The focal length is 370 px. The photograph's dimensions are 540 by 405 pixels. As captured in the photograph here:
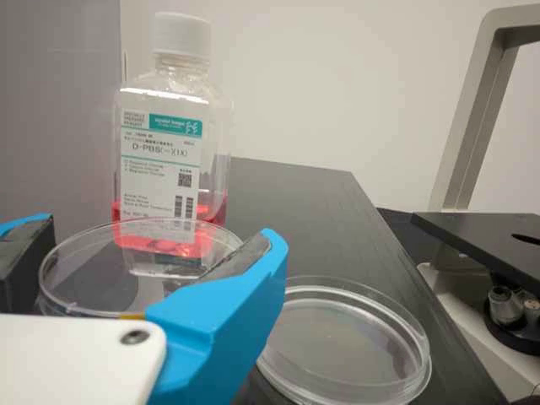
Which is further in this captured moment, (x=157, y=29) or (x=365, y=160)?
(x=365, y=160)

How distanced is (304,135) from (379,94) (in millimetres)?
219

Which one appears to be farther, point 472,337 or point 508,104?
point 508,104

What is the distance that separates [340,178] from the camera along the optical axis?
60.5 cm

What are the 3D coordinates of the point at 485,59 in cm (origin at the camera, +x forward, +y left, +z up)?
(38.8, -22.4, 14.8)

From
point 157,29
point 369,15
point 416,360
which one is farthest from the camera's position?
point 369,15

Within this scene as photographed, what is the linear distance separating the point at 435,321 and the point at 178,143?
0.205 m

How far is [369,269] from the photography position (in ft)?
0.975

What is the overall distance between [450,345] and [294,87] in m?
0.856

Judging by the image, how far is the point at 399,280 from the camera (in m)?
0.286

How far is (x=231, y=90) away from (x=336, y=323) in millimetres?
882

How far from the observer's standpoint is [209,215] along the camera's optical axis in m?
0.273

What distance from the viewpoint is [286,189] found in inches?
19.55

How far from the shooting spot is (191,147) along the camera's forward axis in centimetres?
25.0

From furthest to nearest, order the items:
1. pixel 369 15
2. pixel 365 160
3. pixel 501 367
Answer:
pixel 365 160
pixel 369 15
pixel 501 367

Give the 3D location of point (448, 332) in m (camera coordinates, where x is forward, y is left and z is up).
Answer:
(0.229, -0.110, -0.080)

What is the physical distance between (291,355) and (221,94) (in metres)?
0.185

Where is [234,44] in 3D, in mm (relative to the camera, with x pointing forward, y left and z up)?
(965, 93, 411)

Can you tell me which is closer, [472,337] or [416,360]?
[416,360]

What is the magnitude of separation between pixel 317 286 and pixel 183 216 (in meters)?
0.107

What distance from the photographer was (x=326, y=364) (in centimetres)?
18.5

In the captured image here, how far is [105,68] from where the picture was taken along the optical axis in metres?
0.329

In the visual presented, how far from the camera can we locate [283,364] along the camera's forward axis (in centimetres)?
16.6
